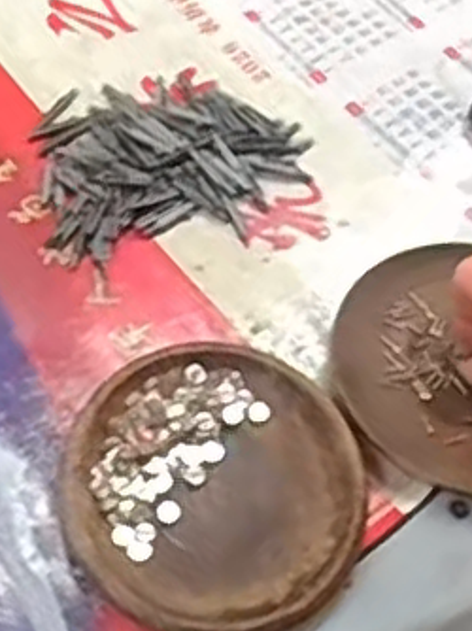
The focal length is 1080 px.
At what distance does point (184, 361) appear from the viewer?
1.440 feet

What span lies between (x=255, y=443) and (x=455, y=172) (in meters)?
0.177

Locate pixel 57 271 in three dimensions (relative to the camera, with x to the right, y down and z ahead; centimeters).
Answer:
(-7.9, -2.0, 47.3)

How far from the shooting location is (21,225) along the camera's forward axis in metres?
0.483

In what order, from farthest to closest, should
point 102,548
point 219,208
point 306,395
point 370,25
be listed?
point 370,25, point 219,208, point 306,395, point 102,548

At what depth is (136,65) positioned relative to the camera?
0.544 meters

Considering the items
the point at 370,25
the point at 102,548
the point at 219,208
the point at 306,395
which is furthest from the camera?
the point at 370,25

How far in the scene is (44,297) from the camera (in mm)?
467

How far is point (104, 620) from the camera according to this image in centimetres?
39.6

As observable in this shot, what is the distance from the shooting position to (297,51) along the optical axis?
558mm

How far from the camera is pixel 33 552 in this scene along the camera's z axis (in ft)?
1.334

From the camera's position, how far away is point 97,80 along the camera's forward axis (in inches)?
21.05

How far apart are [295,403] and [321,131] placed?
0.508 feet

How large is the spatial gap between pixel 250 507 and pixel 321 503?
27mm

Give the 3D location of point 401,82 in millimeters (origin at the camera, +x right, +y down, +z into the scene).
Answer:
(85, -120, 548)

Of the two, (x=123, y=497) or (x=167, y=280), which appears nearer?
(x=123, y=497)

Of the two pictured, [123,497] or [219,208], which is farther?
[219,208]

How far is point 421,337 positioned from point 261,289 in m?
0.072

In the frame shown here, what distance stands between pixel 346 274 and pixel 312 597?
149 mm

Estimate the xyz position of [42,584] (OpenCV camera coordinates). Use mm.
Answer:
(-71, 97, 401)

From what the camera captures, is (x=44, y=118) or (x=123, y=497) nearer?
(x=123, y=497)

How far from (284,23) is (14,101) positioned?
151 millimetres

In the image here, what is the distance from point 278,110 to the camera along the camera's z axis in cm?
53.1
